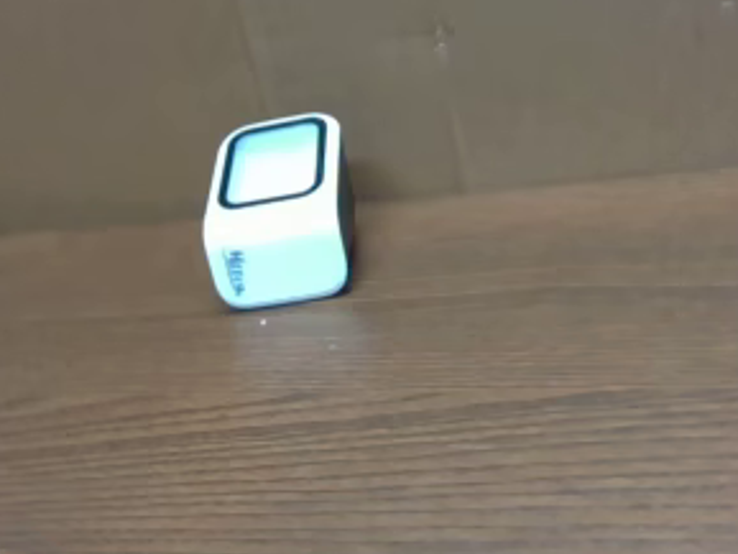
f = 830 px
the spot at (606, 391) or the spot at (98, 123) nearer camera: spot at (606, 391)
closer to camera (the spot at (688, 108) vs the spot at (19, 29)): spot at (688, 108)
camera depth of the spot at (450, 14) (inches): 22.8
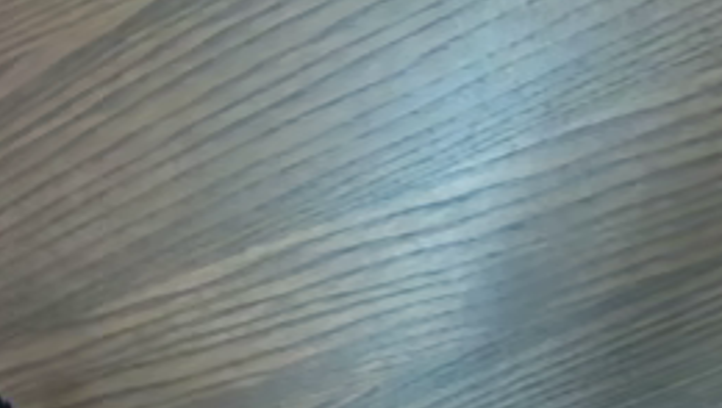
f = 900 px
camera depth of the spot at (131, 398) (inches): 16.3
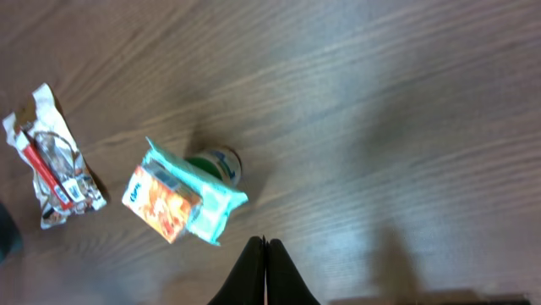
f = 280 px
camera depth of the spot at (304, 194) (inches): 14.7
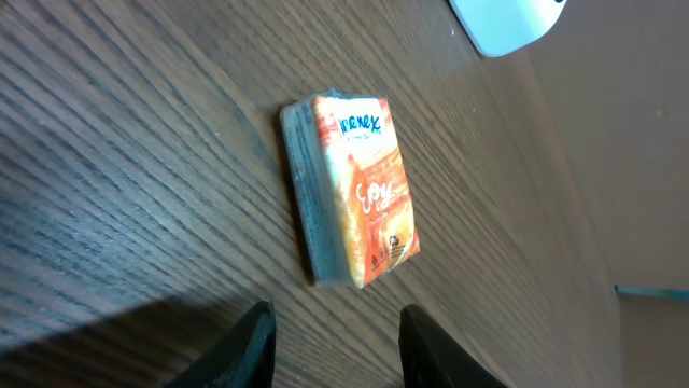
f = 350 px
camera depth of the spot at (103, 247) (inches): 3.9
